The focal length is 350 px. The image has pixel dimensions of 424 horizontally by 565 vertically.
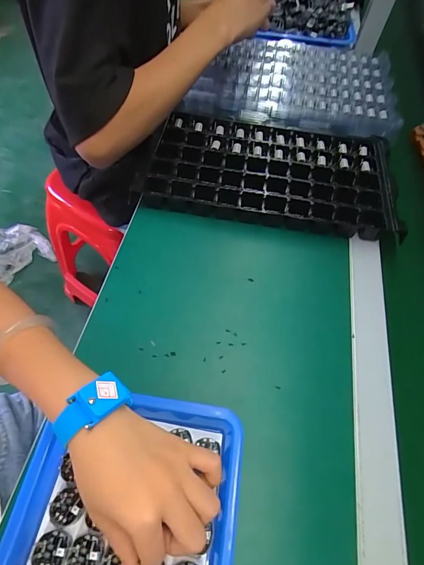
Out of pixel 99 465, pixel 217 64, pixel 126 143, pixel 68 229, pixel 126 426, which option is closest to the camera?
pixel 99 465

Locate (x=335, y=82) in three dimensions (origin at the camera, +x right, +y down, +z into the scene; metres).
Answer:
(0.215, -0.348, 0.603)

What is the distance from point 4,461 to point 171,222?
1.086 feet

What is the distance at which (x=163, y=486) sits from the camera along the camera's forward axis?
0.764ft

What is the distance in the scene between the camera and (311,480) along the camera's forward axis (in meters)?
0.323

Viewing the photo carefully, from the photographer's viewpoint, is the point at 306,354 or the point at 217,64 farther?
the point at 217,64

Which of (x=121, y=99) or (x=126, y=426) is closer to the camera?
(x=126, y=426)

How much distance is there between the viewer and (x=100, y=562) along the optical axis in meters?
0.269

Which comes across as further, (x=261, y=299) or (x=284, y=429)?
(x=261, y=299)

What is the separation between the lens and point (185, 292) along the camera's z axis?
0.419 m

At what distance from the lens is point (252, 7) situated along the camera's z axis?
0.447 metres

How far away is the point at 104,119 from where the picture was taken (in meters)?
0.397

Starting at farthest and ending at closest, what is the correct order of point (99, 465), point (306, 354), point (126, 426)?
point (306, 354), point (126, 426), point (99, 465)

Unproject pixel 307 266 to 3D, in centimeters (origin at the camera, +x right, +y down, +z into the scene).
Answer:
(12.3, -2.0, 44.4)

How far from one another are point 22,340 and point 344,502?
1.033 feet

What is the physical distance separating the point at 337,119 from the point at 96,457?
57.7 centimetres

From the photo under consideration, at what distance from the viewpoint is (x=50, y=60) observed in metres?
0.364

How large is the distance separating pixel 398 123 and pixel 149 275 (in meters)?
0.456

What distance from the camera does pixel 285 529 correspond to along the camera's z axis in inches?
11.93

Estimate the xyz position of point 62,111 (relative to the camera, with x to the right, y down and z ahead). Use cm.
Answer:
(-16.7, -19.2, 38.9)

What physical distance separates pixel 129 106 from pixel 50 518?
0.414 meters

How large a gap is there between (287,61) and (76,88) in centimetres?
43.6

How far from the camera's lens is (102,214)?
0.709m
